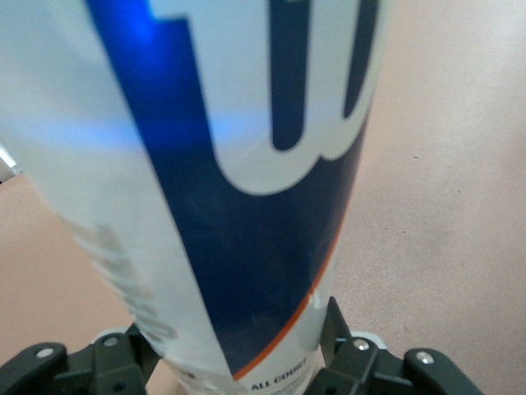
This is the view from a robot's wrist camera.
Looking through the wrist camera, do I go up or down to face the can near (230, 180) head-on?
For the jaws to point directly at the can near (230, 180), the camera frame direction is up.

